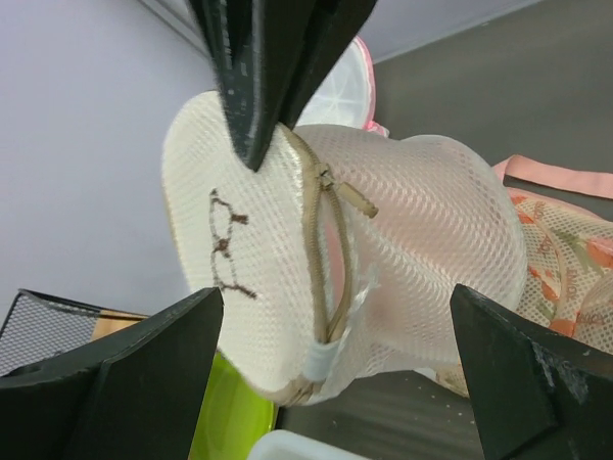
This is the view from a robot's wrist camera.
> What is the current distance between the fingertips and the bag at (x=337, y=286)? (in inches) Tell me briefly.
The fingertips are 0.2 inches from the bag at (x=337, y=286).
